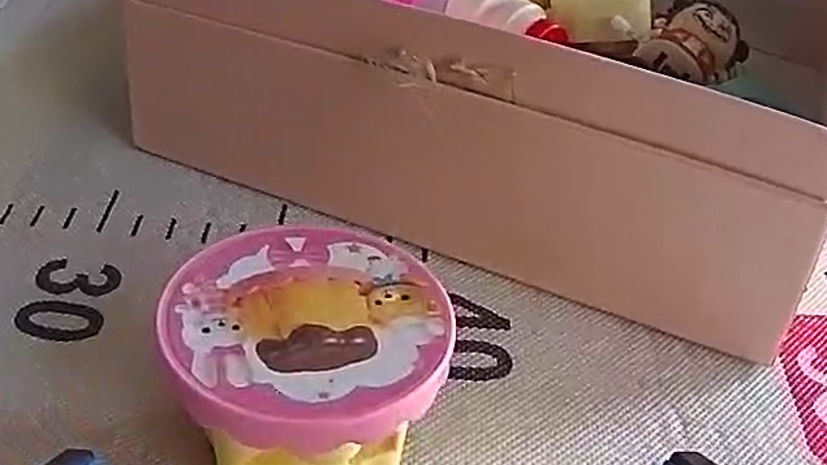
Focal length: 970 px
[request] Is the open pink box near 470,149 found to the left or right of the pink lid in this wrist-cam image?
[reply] right
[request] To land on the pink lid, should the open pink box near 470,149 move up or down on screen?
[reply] down
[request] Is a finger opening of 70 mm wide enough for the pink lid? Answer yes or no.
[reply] yes
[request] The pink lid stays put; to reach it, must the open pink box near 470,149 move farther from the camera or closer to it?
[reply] closer
